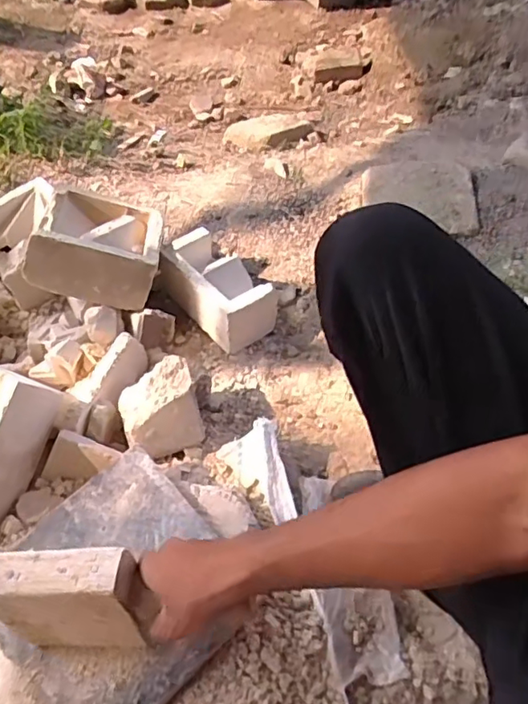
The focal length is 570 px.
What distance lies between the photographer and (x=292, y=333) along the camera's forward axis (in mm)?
964

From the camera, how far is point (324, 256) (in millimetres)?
470

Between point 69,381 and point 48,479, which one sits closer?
point 48,479

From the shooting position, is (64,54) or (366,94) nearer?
(366,94)

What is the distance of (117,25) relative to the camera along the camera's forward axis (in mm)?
2236

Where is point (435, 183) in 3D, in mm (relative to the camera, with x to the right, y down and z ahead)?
(312, -312, 1041)

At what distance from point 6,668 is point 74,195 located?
694 millimetres

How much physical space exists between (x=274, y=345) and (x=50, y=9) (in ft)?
7.05

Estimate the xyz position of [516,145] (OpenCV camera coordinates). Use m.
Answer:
(0.527, -0.436, 1.197)

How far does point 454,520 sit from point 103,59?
2245 mm

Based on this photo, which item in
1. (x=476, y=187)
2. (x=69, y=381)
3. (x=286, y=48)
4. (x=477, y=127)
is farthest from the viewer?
(x=286, y=48)

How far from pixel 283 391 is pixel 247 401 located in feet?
0.20

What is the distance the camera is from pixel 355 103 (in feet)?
6.05

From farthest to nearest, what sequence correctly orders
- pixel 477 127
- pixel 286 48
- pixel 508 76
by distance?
1. pixel 286 48
2. pixel 508 76
3. pixel 477 127

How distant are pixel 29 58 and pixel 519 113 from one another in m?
1.75

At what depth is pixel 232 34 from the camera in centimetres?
226.6

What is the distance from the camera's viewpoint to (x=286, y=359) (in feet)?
3.06

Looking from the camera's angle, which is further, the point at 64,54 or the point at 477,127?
the point at 64,54

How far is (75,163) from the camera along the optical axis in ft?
4.16

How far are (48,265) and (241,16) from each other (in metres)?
1.94

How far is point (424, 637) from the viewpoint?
2.298 ft

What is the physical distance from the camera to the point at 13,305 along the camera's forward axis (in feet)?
3.35

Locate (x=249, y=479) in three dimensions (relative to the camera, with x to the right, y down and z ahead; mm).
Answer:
(-22, 170, 790)
